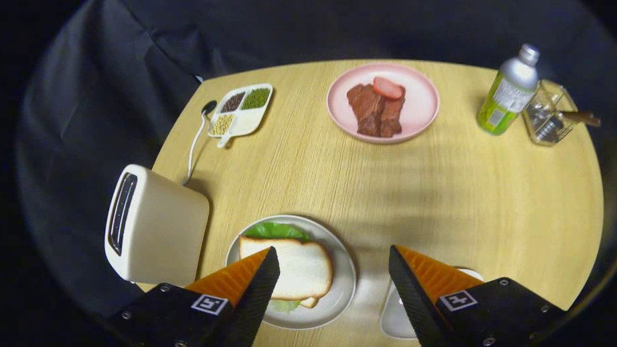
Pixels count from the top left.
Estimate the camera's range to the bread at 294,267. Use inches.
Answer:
11.1 in.
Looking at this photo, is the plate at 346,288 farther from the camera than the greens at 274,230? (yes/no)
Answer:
No.
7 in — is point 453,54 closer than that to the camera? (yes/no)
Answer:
No.
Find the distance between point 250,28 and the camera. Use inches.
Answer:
21.0 in.
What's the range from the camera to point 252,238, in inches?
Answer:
12.6 in.
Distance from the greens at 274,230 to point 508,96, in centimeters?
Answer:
42.4 cm.
